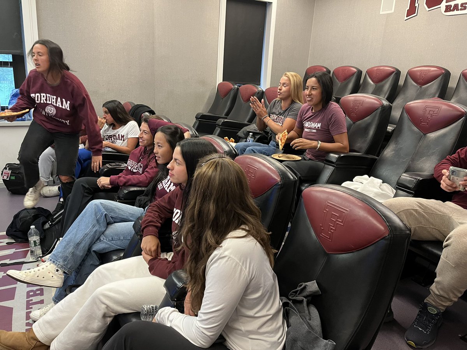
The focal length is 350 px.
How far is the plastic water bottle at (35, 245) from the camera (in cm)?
234.0
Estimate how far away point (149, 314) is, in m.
1.229
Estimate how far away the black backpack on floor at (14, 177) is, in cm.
358.2
